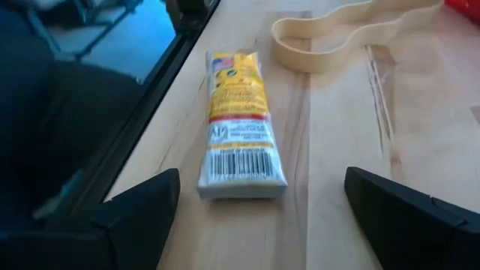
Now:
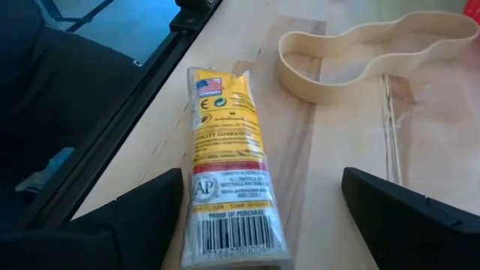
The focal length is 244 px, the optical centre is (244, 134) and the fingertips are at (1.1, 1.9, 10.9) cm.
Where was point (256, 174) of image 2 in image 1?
[259, 123]
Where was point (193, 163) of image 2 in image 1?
[209, 117]
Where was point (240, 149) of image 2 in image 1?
[247, 105]
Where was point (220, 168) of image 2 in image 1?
[229, 118]
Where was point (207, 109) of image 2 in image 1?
[221, 78]
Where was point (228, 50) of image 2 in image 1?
[229, 42]
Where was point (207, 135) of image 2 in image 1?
[220, 95]
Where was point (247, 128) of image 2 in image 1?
[254, 90]
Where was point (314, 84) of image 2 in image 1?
[306, 54]
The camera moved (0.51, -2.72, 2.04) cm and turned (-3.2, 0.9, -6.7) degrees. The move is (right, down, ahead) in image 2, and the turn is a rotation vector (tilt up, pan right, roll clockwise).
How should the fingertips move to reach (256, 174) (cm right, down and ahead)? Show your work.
Match in image 1: (259, 123)
Lens distortion: small
Without the rotation = (259, 123) rotated by (3.2, -0.9, 6.7) degrees = (257, 111)
Parallax in y = 111 - 174 = -63 px
Pixels from centre = 111 - 134 = -23 px
Depth = (focal length * move down - pixels from centre * move ahead) / parallax = (244 * (-2.72) - (-23) * 2.04) / (-63) = (-663.68 - (-46.92)) / (-63) = -616.76 / (-63) = 9.8 cm
Right of the camera = (x - centre x) * depth / focal length = (256 - 244) * 9.8 / 244 = 0.5 cm
Down from the camera = (y - centre y) * depth / focal length = (174 - 134) * 9.8 / 244 = 1.6 cm
Offset = (right, down, depth) - fingertips = (0.5, 1.6, 9.8) - (1.1, 1.9, 10.9) = (-0.6, -0.3, -1.1) cm
Is that point where the fingertips would close? yes
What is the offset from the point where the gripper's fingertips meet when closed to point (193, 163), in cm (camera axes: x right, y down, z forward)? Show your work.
Match in image 1: (209, 117)
Lens distortion: small
Without the rotation = (209, 117) rotated by (3.2, -0.9, 6.7) degrees = (208, 99)
Parallax in y = 99 - 163 = -64 px
Pixels from centre = 99 - 134 = -35 px
Depth = (focal length * move down - pixels from centre * move ahead) / parallax = (244 * (-2.72) - (-35) * 2.04) / (-64) = (-663.68 - (-71.4)) / (-64) = -592.28 / (-64) = 9.3 cm
Right of the camera = (x - centre x) * depth / focal length = (193 - 244) * 9.3 / 244 = -1.9 cm
Down from the camera = (y - centre y) * depth / focal length = (163 - 134) * 9.3 / 244 = 1.1 cm
Offset = (right, down, depth) - fingertips = (-1.9, 1.1, 9.3) - (1.1, 1.9, 10.9) = (-3.0, -0.8, -1.6) cm
Is that point where the fingertips would close? maybe
